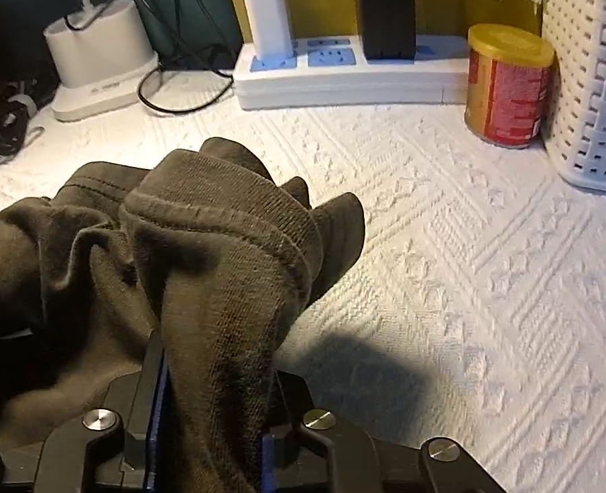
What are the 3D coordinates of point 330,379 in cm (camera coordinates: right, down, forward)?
(1.2, 5.0, 14.9)

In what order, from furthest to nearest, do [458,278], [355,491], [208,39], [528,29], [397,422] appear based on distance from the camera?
[208,39], [528,29], [458,278], [397,422], [355,491]

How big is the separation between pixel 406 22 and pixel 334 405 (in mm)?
231

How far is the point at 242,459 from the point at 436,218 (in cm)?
15.3

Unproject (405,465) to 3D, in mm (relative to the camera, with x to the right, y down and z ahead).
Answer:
(23, 44, 74)

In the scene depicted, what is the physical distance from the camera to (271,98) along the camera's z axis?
0.271 meters

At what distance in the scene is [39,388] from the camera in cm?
11.9

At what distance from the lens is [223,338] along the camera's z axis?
90 mm

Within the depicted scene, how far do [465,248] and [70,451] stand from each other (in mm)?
175

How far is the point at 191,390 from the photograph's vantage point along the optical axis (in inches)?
3.45

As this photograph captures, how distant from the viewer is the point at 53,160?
10.25 inches

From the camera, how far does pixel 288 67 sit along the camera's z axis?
0.264 metres

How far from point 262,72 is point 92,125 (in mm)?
147

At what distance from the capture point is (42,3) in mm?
287

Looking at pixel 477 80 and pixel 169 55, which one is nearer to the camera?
pixel 477 80

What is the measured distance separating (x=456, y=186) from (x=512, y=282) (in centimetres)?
6.5

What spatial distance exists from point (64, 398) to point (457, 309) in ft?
0.503

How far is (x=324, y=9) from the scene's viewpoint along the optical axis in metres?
0.278

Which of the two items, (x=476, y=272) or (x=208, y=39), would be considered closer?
(x=476, y=272)

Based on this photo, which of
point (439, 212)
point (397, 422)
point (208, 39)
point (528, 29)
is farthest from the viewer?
point (208, 39)

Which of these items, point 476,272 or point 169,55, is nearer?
point 476,272

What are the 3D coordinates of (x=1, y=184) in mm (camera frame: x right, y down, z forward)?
(-222, -46, 244)

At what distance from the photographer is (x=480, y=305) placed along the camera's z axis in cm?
16.3
